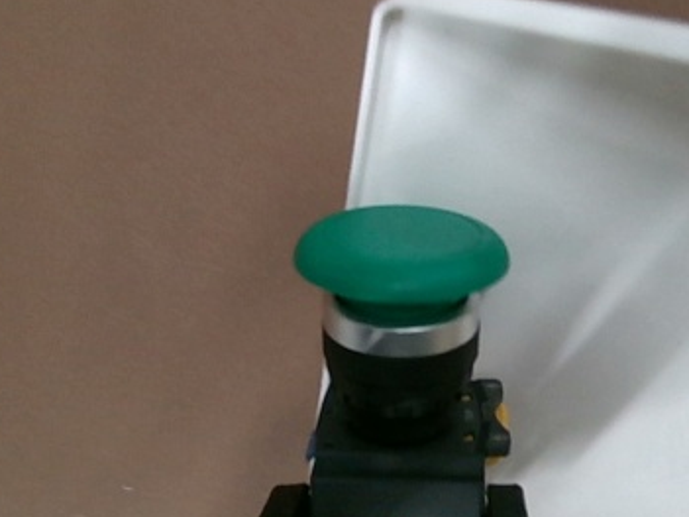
[request] Give me the range from the camera to the spot at pixel 666,34.
A: 30 cm B: 43 cm C: 61 cm D: 21 cm
[reply] D
[request] Give me the range from the camera to the spot at pixel 615,366.
A: 24 cm B: 44 cm C: 80 cm D: 13 cm
[reply] A
[request] Give me the range from the camera to the green mushroom-capped pushbutton at 401,362.
A: 13 cm B: 8 cm
[reply] A
[request] Give me the range from the camera to the spot at pixel 228,207.
A: 26 cm B: 46 cm C: 147 cm D: 82 cm
[reply] A
[request] Give me the range from the camera to the spot at pixel 446,207.
A: 46 cm B: 23 cm C: 90 cm
[reply] B
[request] Give me the range from the camera to the spot at pixel 338,201.
A: 25 cm B: 7 cm C: 13 cm
[reply] A
[request] What's the depth of the spot at pixel 483,8 in this frame?
A: 34 cm B: 22 cm
[reply] B
